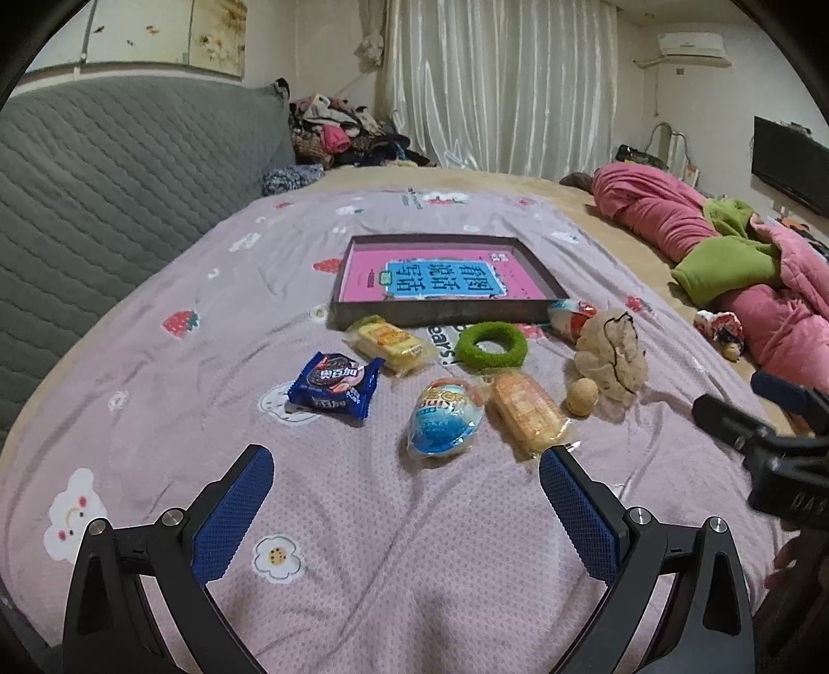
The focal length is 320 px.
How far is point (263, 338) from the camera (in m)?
0.35
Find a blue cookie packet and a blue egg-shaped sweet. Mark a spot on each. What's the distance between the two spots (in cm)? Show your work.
Blue cookie packet: at (334, 390), depth ~ 26.2 cm
Blue egg-shaped sweet: at (446, 424), depth ~ 21.3 cm
Difference across the image ~ 8.9 cm
Depth difference = 26.2 - 21.3 = 4.9 cm
Total distance = sqrt(difference across the image**2 + depth difference**2) = sqrt(8.9**2 + 4.9**2) = 10.2 cm
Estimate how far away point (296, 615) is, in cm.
13.7
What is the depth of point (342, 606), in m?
0.14
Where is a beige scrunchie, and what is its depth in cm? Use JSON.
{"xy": [612, 358], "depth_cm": 26.1}
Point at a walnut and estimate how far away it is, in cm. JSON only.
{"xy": [582, 397], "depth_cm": 25.1}
